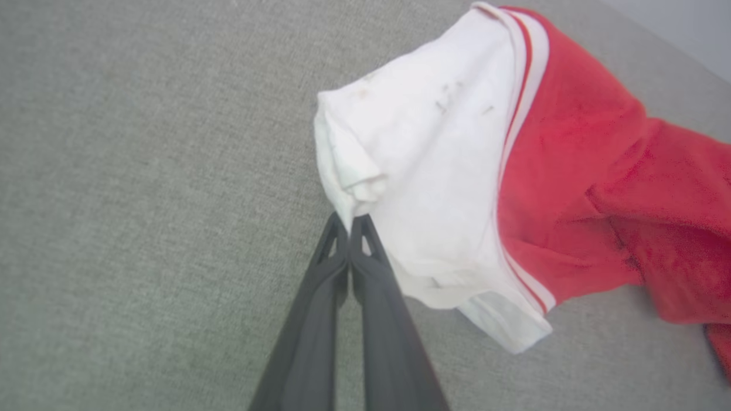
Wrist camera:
1. Need to know how much deeper the point at 148,17 is than the point at 78,343.
Roughly 4.0 centimeters.
2. Tell me the distance from the viewpoint to the point at 259,202.
Roughly 14.0 centimeters.
3. Along the viewing direction, how far away is the point at 204,10?
16.4 centimeters from the camera.
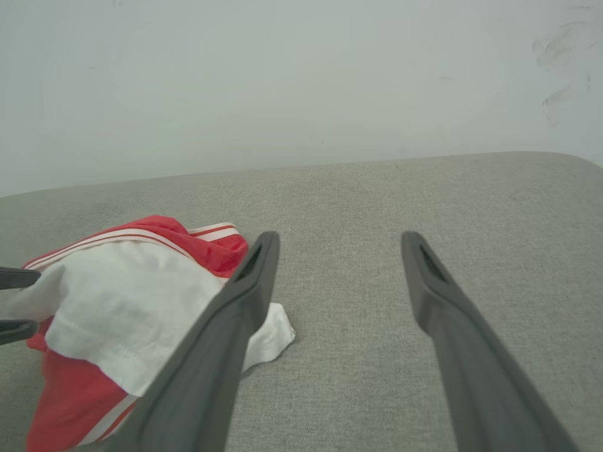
4. Need to know how much deeper the point at 390,157 is than the point at 305,276.
Roughly 33.8 centimeters.
5. Tell me the distance from the viewpoint to the point at 306,100.
Roughly 57.7 centimeters.
6. Along the viewing direction, how far away is the point at 31,36?
58.3 centimeters from the camera.
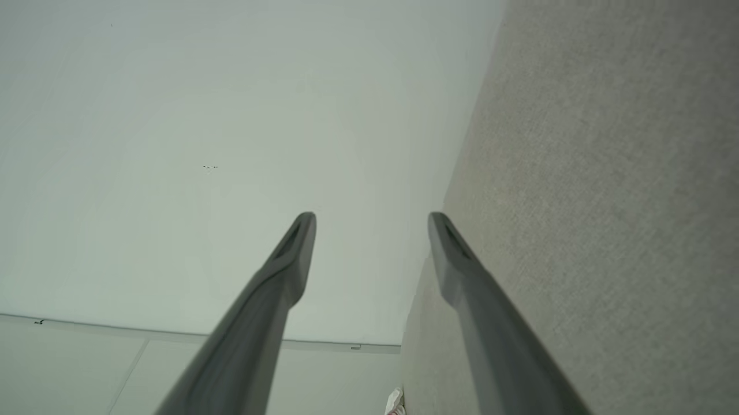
7. Need to know how much deeper the point at 109,124 is than the point at 441,334.
Roughly 22.3 centimeters.
8. Tell me the distance from the viewpoint to the point at 593,132.
Roughly 16.9 centimeters.
9. Along the viewing direction, how far away is the point at 263,249?
81.9 centimeters from the camera.
